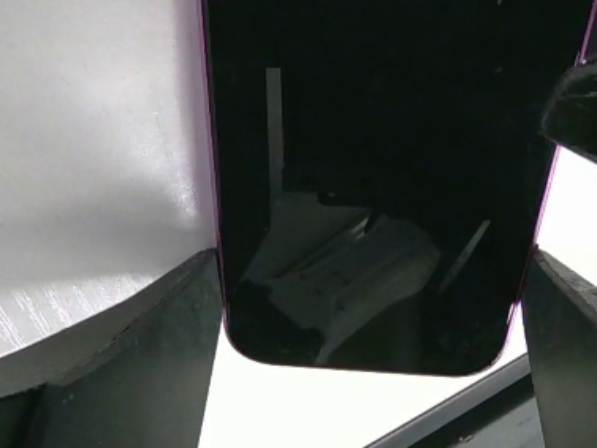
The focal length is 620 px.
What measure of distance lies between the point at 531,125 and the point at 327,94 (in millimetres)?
39

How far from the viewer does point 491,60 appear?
108 millimetres

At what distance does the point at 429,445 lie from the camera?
0.27 meters

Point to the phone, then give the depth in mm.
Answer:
[391, 87], 114 mm

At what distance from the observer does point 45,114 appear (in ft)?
0.38

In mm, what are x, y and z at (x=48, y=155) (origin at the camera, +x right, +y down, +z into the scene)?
(-46, -13, 122)

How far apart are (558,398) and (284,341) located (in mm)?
66

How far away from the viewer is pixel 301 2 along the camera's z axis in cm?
10.8

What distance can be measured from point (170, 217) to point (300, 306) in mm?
35

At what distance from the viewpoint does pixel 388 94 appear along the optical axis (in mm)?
114

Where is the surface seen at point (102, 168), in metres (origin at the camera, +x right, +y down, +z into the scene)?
(-0.038, -0.011, 0.128)

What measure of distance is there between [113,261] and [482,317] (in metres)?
0.08

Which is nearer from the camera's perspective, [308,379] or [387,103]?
[387,103]

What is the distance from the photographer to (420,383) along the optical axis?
23.6 centimetres

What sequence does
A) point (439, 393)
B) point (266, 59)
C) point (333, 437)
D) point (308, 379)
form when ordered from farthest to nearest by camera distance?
point (439, 393) → point (333, 437) → point (308, 379) → point (266, 59)

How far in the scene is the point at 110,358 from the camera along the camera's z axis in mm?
89

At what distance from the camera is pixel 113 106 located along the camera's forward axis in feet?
0.40
